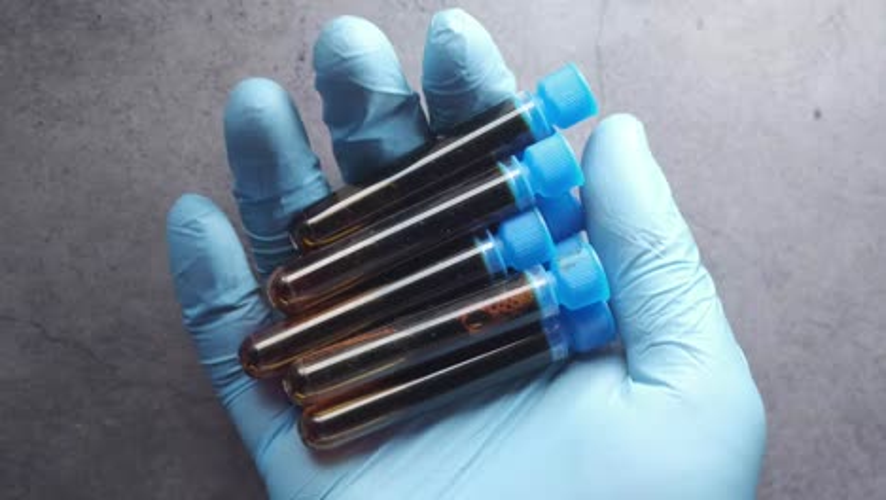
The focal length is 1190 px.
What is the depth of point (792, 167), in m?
0.333
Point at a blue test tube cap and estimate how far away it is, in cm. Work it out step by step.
Pixel: (578, 275)
Endpoints: (570, 239), (585, 305)
Apparent size = sqrt((585 - 570)^2 + (305 - 239)^2) = 68 px
Actual size: about 1.6 cm
Depth = focal length * actual size / apparent size = 1190 * 1.6 / 68 = 28.0 cm
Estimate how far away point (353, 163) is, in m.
0.310
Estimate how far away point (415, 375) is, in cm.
29.8
